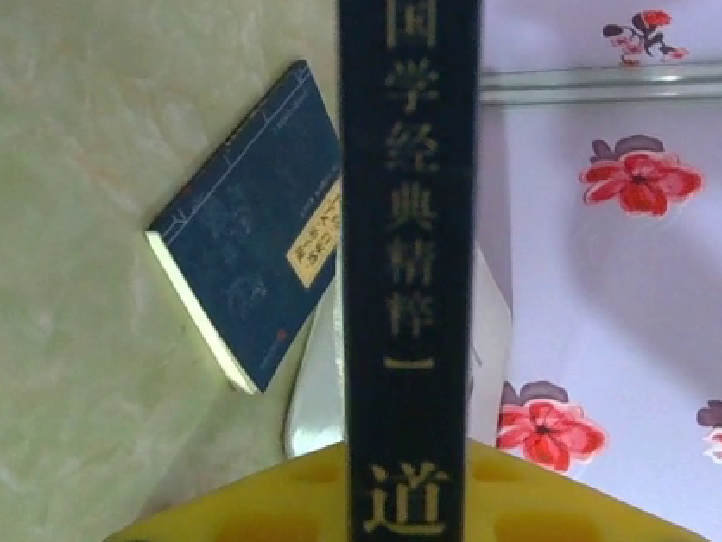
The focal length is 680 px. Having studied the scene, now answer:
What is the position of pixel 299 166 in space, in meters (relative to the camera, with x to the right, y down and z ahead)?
(-0.041, -0.071, 0.458)

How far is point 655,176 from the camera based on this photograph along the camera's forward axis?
2.221 ft

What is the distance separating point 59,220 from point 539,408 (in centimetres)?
52.7

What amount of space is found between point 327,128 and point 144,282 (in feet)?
0.64

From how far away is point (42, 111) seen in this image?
0.29m

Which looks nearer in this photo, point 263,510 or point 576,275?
point 263,510

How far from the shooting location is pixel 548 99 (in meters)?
0.72

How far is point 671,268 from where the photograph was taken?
2.166 ft

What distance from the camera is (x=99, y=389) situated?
33.2cm

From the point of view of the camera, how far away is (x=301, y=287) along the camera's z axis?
46.1 centimetres

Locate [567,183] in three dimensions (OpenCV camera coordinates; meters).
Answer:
(0.221, -0.093, 0.713)

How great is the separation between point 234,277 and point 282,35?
0.17 m

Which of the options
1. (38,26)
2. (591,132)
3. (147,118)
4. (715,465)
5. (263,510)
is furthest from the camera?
(591,132)

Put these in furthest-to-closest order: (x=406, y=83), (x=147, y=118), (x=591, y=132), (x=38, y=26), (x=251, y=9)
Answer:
(x=591, y=132) → (x=251, y=9) → (x=147, y=118) → (x=38, y=26) → (x=406, y=83)

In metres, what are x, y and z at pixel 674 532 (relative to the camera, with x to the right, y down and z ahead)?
(0.030, 0.025, 0.066)

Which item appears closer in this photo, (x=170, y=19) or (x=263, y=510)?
(x=263, y=510)

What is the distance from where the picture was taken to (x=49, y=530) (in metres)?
0.31

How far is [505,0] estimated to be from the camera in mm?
580

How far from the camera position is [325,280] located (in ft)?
1.59

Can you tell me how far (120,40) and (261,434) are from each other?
26.4cm

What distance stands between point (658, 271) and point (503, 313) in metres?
0.16

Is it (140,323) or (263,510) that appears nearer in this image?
(263,510)

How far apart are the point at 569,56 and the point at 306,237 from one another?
37.8 centimetres
